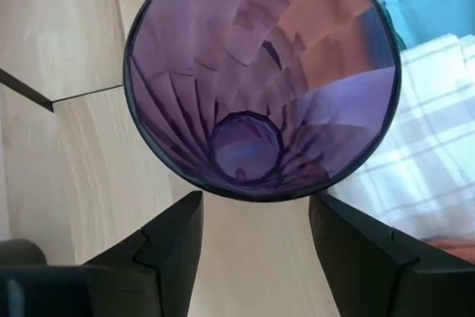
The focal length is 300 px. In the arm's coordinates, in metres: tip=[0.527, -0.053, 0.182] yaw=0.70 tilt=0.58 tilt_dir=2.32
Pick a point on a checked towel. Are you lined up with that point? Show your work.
Checked towel: at (459, 140)
Where the gripper would land: (249, 210)
Offset right in the image: about 0.180 m
Offset up in the image: about 0.059 m
Image right, in the arm's axes = (cos(yaw), sin(yaw)) = (cos(0.70), sin(0.70)) = (0.765, 0.644)
Image up, in the arm's axes = (-sin(yaw), cos(yaw)) = (-0.644, 0.765)
Move = offset right * image right + offset up * image up = 0.180 * (0.765, 0.644) + 0.059 * (-0.644, 0.765) = (0.100, 0.161) m
Target = tip + move = (0.527, -0.053) + (0.100, 0.161) = (0.627, 0.108) m
Distance to move = sqrt(0.100^2 + 0.161^2) = 0.190 m
Lined up (within 0.02 m)? 0.190 >= 0.02, so no
